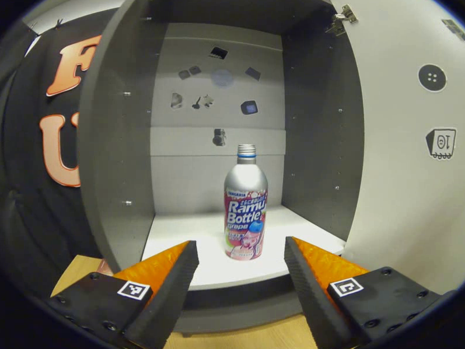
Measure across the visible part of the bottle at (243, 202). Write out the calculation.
Real size ≈ 5.7 cm
Edges: (224, 202), (266, 202)
Size in pixels = 266 - 224 = 42 px
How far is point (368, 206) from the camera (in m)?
0.228
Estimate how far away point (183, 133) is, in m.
0.433
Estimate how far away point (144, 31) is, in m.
0.209
